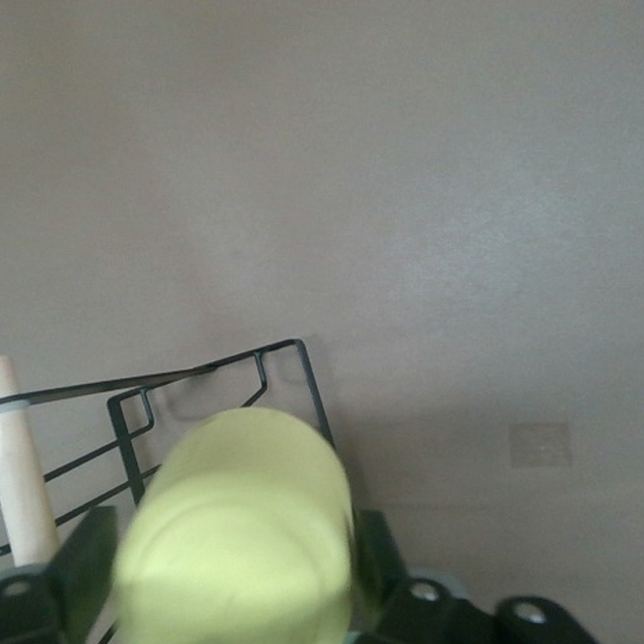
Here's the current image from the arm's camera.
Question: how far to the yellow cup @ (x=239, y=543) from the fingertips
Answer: I'd put it at 0.041 m.

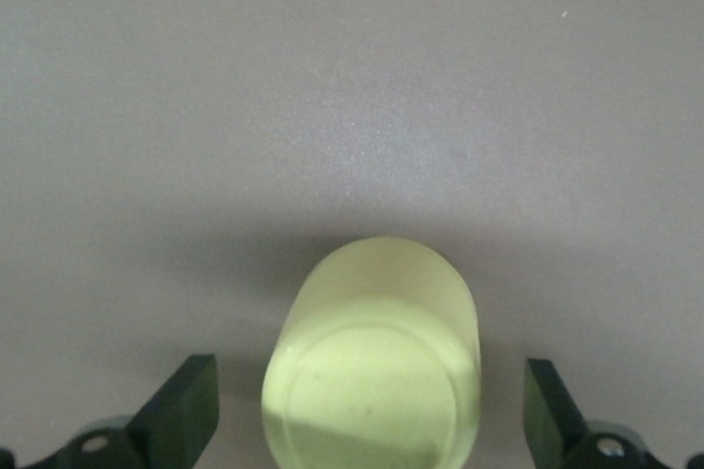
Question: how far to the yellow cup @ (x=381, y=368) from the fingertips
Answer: I'd put it at 0.040 m.

